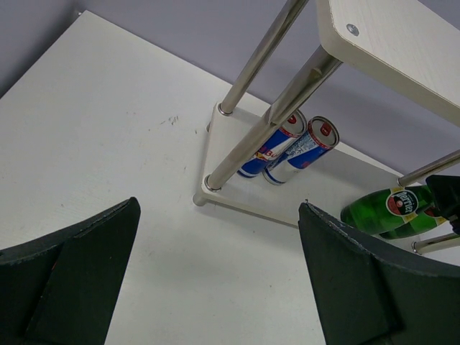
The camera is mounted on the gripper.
Distance from the claw tips to the green bottle seen at column 384, row 210 is estimated at 0.41m.
From the fingertips, the distance to the shelf leg seen at column 321, row 65 comes to 0.16m.
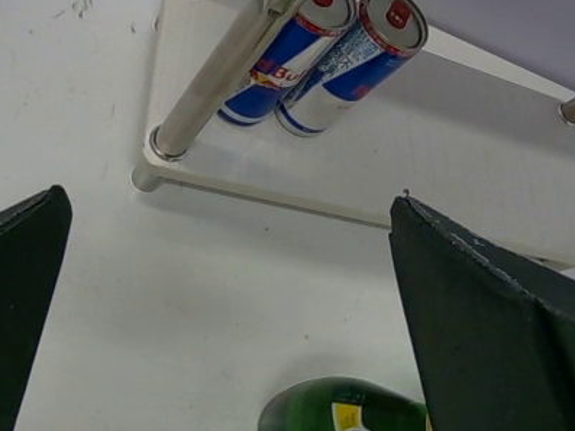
Distance from the claw tips to the green bottle is estimated at 0.26m.
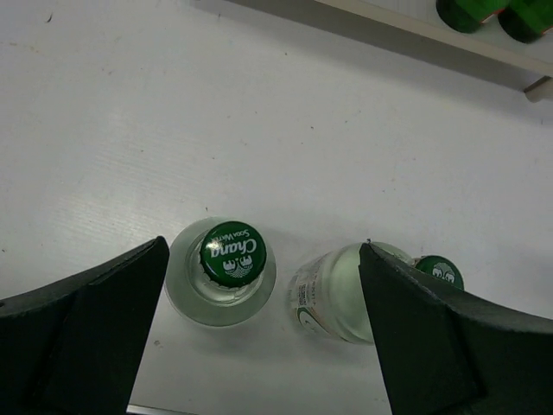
Distance from the claw tips to the green cap seen at column 233, row 250 is estimated at 0.02m.
